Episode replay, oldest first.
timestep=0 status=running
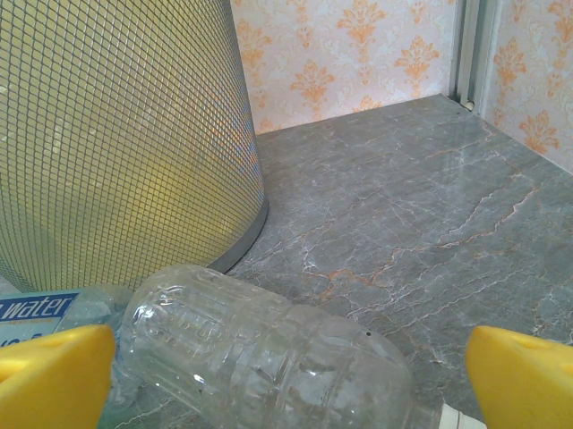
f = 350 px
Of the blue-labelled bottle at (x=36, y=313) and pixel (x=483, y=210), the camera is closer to the blue-labelled bottle at (x=36, y=313).
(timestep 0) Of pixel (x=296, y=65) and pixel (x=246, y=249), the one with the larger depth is pixel (x=296, y=65).
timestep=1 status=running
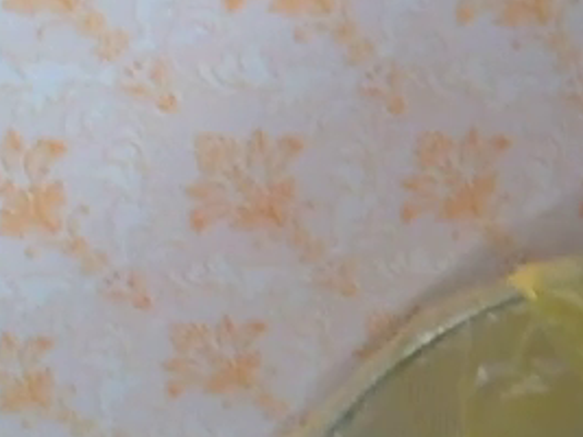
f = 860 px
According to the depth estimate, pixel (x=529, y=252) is 420 millimetres from the camera.
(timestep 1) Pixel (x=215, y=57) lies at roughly 350 millimetres from the camera.
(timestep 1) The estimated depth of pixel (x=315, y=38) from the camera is 352 millimetres.
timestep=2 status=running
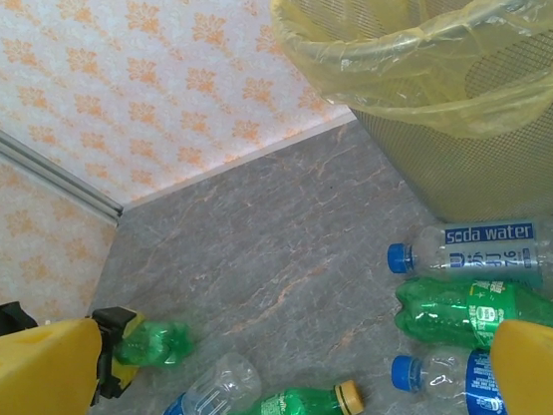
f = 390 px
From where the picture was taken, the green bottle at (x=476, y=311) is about 321 millimetres away.
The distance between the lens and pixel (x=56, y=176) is 842 millimetres.
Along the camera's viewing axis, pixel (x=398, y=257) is 408 millimetres out.
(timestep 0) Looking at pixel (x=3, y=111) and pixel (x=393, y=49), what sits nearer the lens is pixel (x=3, y=111).
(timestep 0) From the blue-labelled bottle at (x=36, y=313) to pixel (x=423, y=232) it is 244 millimetres.
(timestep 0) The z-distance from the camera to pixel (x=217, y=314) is 152 millimetres.
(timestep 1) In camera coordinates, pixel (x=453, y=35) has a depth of 360 millimetres.
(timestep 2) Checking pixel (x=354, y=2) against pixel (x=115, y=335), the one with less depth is pixel (x=354, y=2).
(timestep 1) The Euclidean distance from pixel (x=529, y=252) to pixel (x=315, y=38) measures 155 millimetres.
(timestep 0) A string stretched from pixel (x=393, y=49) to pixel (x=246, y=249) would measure 347 millimetres.
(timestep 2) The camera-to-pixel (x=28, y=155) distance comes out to 802 millimetres.
